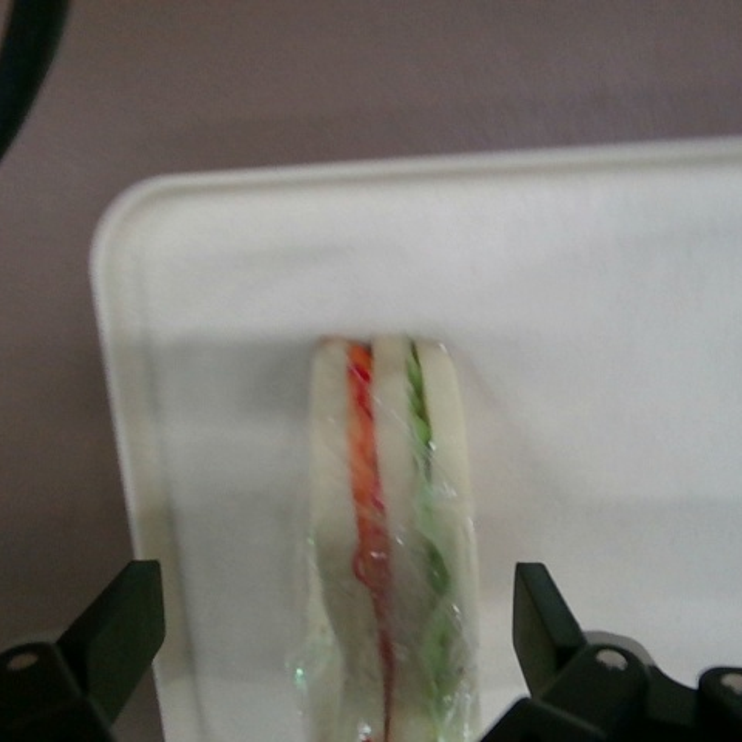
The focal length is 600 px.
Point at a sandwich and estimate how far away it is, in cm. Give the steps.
Location: (391, 541)
Edge pixels: (308, 538), (473, 538)
Size in the image = 473 − 308 = 165 px
True size ≈ 4.8 cm
Distance from the camera = focal length × true size / size in the image = 600 × 4.8 / 165 = 17.5 cm
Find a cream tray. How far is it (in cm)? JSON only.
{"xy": [663, 309], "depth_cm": 20.7}
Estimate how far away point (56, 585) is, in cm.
25.9
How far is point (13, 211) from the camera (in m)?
0.224
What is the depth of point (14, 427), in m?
0.244
